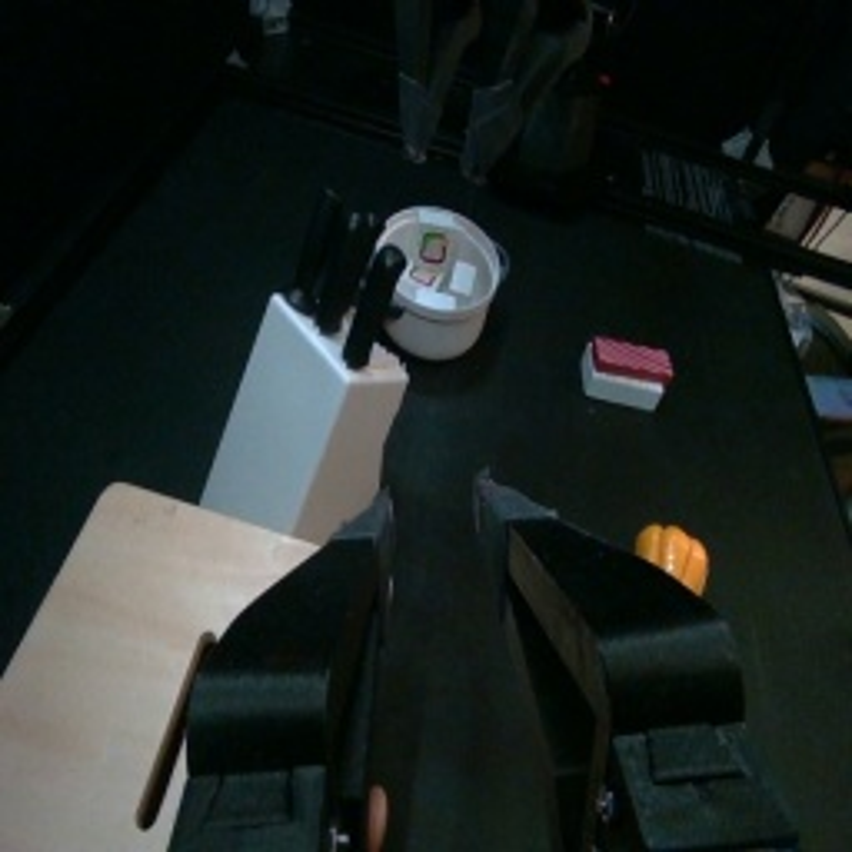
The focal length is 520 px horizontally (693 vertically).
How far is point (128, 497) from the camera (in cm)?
25.1
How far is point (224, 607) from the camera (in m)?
0.232
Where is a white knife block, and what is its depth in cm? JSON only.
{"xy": [304, 440], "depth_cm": 29.2}
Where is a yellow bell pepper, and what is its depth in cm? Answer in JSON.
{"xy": [680, 554], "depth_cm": 36.4}
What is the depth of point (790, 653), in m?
0.392
